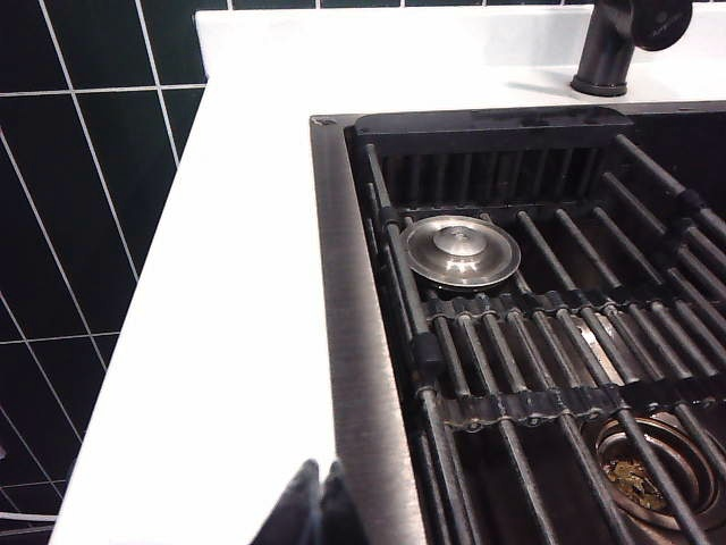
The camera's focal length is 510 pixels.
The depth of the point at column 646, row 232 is 15 in.
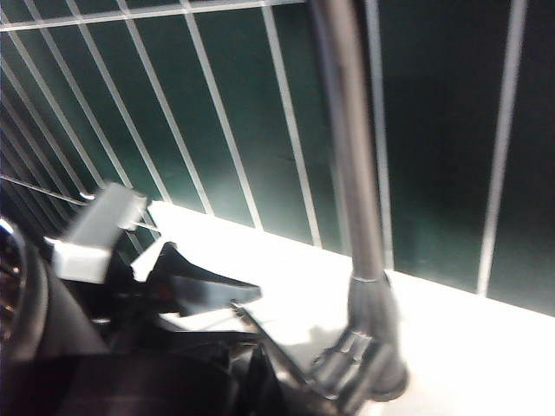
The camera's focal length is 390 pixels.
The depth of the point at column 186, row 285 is 12 in.
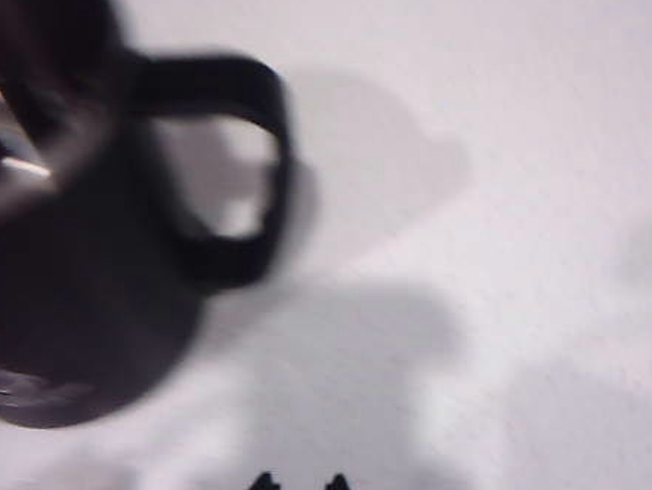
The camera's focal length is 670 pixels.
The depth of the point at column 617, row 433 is 8 in.
